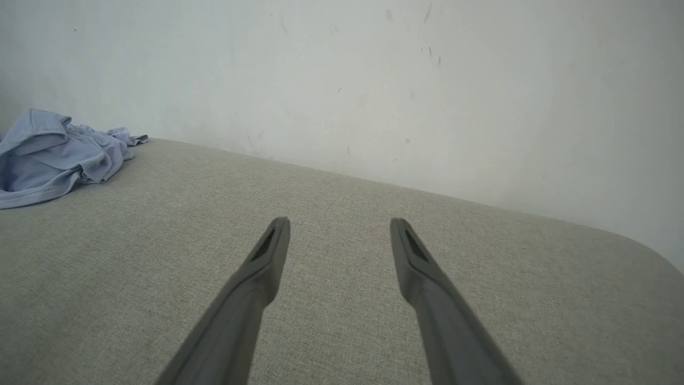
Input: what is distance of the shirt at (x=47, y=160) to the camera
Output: roughly 15.2 inches
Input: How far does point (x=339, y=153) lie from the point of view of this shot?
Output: roughly 24.0 inches
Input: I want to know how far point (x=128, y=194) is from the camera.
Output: roughly 14.7 inches
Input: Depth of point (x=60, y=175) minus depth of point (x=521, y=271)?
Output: roughly 2.8 inches
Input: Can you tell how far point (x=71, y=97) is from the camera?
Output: roughly 32.3 inches
